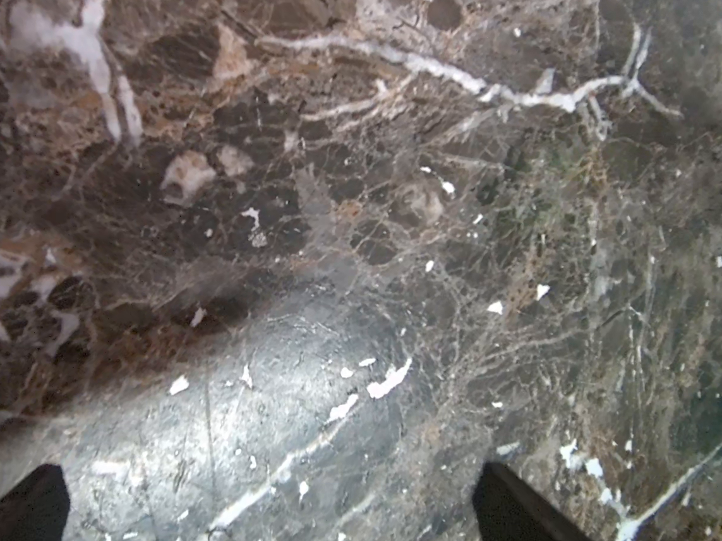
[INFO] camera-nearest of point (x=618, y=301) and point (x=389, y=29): Point (x=389, y=29)
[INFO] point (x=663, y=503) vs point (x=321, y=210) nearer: Point (x=321, y=210)
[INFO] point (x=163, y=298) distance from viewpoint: 4.5 in
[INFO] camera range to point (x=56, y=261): 3.8 in
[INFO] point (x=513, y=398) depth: 8.0 in
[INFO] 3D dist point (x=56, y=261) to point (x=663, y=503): 12.9 in
